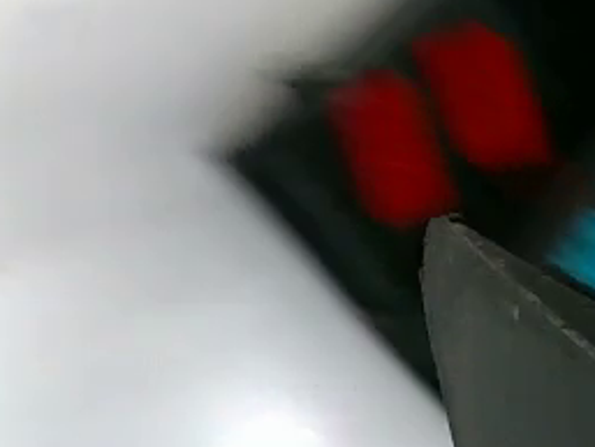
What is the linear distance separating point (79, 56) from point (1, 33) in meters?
0.035

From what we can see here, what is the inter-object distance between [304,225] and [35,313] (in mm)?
122

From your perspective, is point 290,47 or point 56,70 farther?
point 290,47

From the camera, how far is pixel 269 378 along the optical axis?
0.437 metres

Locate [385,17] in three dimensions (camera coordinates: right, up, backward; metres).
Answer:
(0.043, 0.101, -0.445)

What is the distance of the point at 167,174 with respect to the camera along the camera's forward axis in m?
0.408

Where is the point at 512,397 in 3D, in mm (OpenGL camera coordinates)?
(25, -20, -110)

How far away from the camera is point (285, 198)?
1.286ft

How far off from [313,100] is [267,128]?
0.082 ft

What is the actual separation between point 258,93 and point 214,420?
0.152 meters

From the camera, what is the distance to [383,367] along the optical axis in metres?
0.462

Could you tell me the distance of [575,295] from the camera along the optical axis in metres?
0.109

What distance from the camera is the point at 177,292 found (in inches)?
16.32

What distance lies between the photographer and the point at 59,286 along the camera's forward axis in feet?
1.286

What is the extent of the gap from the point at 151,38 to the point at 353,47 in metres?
0.100

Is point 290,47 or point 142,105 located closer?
point 142,105

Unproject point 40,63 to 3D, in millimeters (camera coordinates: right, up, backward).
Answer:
(-111, 69, -380)

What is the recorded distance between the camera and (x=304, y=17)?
0.428 metres

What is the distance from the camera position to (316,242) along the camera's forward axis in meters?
0.402

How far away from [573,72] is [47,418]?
30.0 cm
